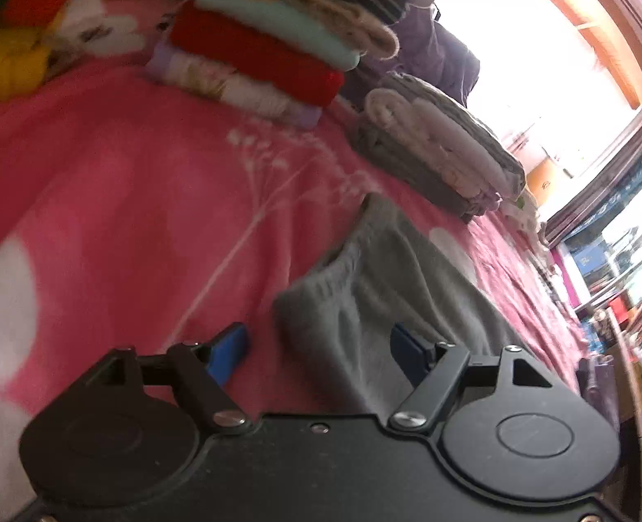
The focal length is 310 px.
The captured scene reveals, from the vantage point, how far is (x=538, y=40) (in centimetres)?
188.5

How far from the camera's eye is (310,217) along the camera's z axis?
9.31 inches

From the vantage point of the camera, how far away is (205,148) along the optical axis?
21.7cm

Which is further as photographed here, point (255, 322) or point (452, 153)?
point (452, 153)

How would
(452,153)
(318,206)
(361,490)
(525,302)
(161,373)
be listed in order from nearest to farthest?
(361,490) < (161,373) < (318,206) < (452,153) < (525,302)

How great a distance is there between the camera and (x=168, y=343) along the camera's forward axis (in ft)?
0.420

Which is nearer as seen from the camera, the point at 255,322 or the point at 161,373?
the point at 161,373

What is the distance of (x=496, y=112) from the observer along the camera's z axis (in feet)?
8.411

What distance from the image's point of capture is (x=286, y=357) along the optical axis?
0.154m

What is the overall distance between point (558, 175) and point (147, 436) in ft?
11.112

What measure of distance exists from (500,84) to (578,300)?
2.309 meters

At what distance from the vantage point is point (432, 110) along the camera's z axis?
1.101 feet

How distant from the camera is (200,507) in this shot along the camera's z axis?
3.6 centimetres

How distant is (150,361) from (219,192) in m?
0.141

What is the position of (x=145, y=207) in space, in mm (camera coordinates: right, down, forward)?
(-102, -31, 157)

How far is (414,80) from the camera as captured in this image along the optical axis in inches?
13.10

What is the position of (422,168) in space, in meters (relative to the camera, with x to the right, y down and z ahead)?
(0.139, -0.127, 0.391)

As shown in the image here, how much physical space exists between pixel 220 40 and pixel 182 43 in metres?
0.037

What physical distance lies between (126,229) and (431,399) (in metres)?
0.161

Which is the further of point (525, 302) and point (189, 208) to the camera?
point (525, 302)

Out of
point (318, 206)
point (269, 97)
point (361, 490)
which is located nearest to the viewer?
point (361, 490)

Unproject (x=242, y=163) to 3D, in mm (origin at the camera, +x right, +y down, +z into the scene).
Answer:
(-63, -78, 232)

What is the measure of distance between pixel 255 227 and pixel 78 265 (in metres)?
0.116
